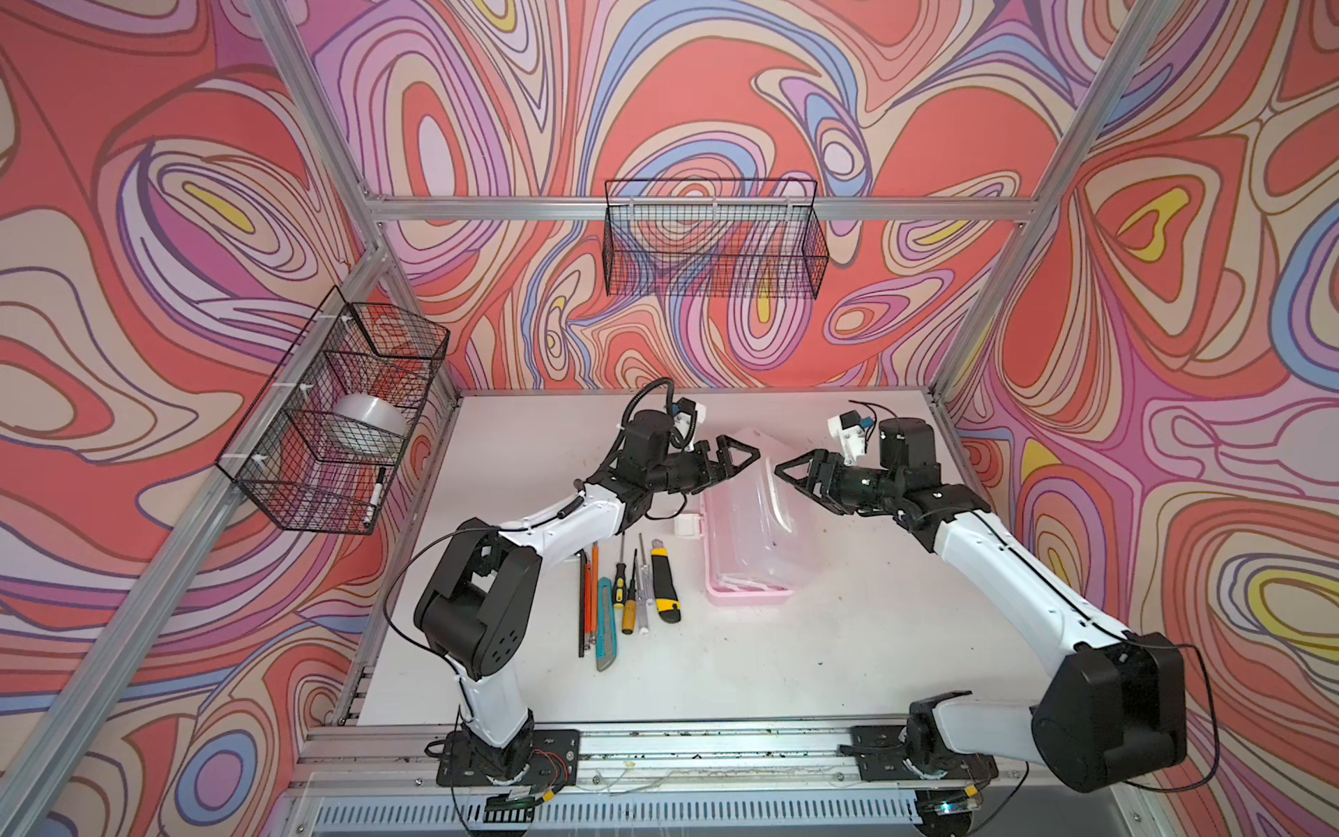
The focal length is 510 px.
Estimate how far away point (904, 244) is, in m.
1.011
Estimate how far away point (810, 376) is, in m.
1.273
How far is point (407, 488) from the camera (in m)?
1.080
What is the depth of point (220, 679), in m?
0.626
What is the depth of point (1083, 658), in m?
0.417
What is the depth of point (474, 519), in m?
0.517
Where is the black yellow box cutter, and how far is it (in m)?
(669, 606), 0.887 m
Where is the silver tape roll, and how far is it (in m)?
(375, 409), 0.751 m
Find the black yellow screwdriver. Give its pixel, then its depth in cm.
(619, 587), 89.7 cm
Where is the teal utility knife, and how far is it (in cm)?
(606, 647), 83.9 cm
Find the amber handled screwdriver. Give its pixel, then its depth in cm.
(629, 617), 86.6 cm
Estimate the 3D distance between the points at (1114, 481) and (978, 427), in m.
0.371
